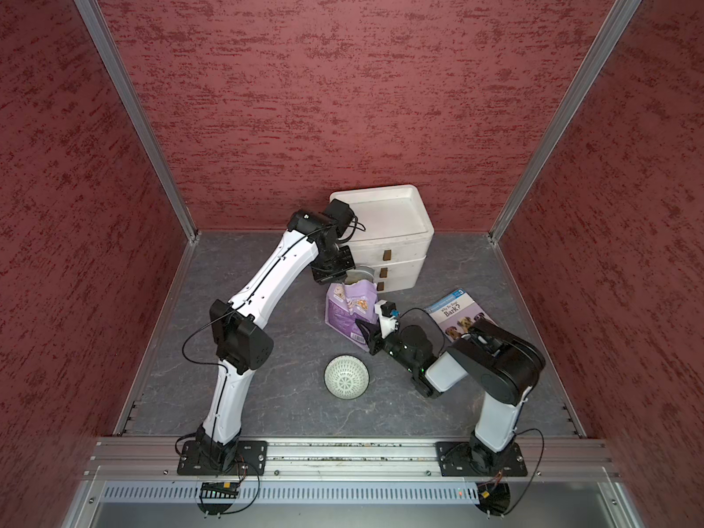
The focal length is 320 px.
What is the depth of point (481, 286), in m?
1.085
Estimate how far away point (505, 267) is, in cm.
120.6
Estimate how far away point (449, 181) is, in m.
1.092
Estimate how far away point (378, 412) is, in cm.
82.4
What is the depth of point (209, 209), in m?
1.191
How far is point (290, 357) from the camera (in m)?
0.917
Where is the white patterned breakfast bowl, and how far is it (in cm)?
(346, 377), 87.0 cm
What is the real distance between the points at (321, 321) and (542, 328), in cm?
69.9
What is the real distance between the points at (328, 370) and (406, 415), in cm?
22.8
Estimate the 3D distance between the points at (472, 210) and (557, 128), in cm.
35.6
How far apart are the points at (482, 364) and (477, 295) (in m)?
0.601
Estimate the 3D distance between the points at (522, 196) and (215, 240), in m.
1.117
